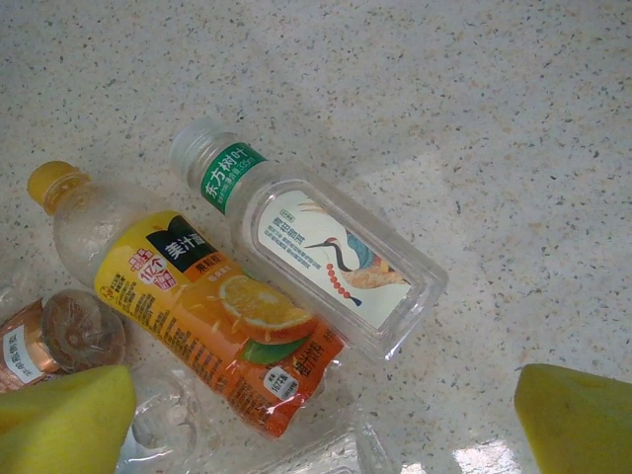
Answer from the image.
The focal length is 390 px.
Prompt: An arrow in the image starts at the yellow cap at (x=46, y=180) and ends at the orange juice bottle at (x=262, y=351). Ignoring vertical movement, which way does it point, right or left?
Response: right

Prompt: Sliding the yellow cap at (x=46, y=180) straight sideways out of the frame, which way is the longer trip, left or right?
Response: right

Prompt: Scrolling through this picture from its lower end, which of the orange juice bottle at (x=262, y=351) or the yellow cap at (x=46, y=180) do you come across first?
Response: the orange juice bottle

